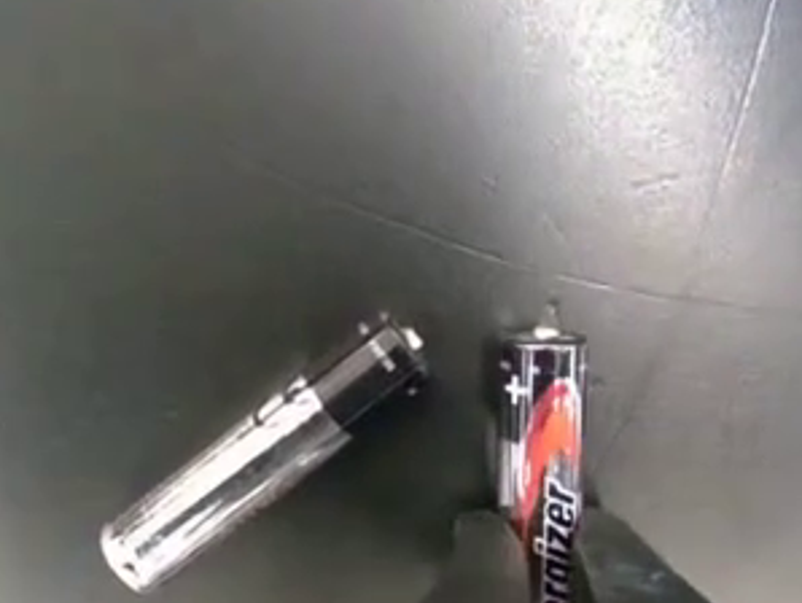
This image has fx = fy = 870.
Q1. need width of the silvery battery
A1. 1.0 centimeters

Q2. distance from camera to the silvery battery?
(A) 6.4 centimeters
(B) 3.8 centimeters
(C) 18.1 centimeters
(D) 10.7 centimeters
A2. D

Q3. What size is the silvery battery along its longest edge?
(A) 4.8 centimeters
(B) 2.8 centimeters
A3. A

